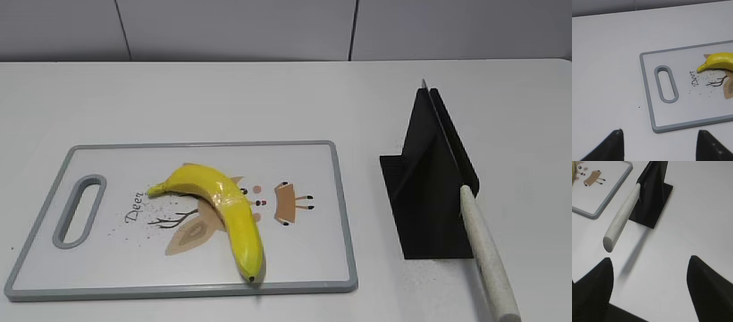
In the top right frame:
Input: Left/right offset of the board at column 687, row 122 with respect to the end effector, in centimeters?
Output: 5.4 cm right
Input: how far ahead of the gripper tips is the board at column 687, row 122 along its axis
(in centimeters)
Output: approx. 21.7 cm
